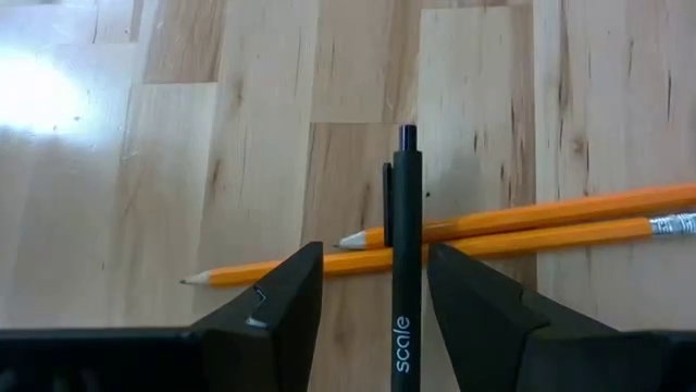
Seen from my wrist camera, is the black pen near (405, 240) above or below my line, and how far? Answer: 0.4 centimeters up
How far must the end effector move forward until its tips are level with the black pen near (405, 240)? Answer: 0.6 centimeters
